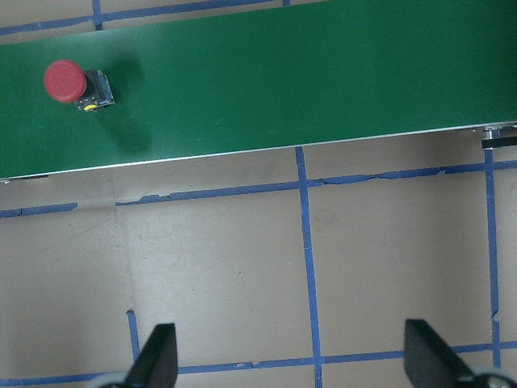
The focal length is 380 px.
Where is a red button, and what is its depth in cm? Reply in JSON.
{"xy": [65, 78], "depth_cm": 36.1}
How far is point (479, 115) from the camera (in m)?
0.401
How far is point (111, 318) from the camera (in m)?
0.514
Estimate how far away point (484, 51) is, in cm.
39.8
